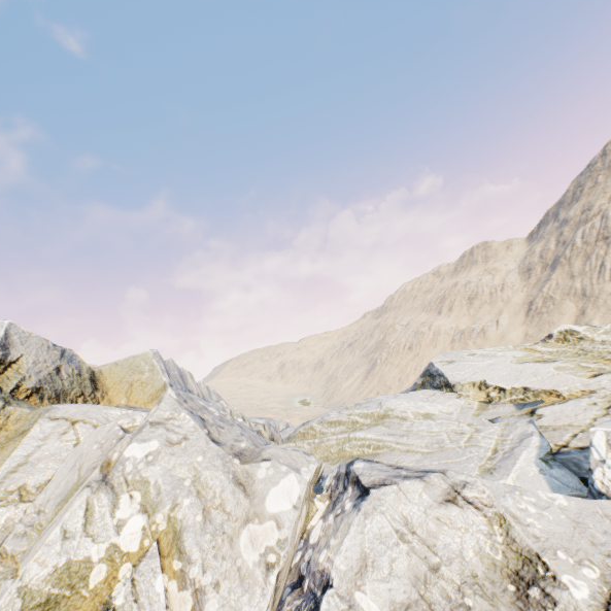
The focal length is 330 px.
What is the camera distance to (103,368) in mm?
16964

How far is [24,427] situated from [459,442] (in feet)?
47.0

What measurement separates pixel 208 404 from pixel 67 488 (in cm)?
509

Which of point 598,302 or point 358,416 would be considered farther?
point 598,302

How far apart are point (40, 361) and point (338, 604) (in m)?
14.9

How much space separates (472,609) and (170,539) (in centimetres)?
468

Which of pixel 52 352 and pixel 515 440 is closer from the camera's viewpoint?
pixel 515 440

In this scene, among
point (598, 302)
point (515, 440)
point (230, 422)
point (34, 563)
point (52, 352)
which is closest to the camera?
point (34, 563)

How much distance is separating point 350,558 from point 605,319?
5213 cm

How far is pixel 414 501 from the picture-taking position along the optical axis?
18.0 ft

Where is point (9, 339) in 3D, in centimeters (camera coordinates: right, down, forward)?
(-1176, 140, 1276)

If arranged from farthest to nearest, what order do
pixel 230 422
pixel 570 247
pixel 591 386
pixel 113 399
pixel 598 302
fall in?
pixel 570 247, pixel 598 302, pixel 113 399, pixel 591 386, pixel 230 422

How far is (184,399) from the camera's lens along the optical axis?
29.8ft

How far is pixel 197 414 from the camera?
8533mm

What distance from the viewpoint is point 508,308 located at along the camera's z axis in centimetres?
6501

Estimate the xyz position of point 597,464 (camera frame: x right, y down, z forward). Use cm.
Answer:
(557, 306, 635)

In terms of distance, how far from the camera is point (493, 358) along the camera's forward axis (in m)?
15.1

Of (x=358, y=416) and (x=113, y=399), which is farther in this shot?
(x=113, y=399)

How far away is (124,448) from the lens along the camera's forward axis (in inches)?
285

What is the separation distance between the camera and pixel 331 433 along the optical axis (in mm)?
14905

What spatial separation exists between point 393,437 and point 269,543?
8.12 metres

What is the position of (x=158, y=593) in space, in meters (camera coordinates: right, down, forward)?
(-2.17, 4.25, 4.65)

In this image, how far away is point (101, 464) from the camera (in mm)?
6806
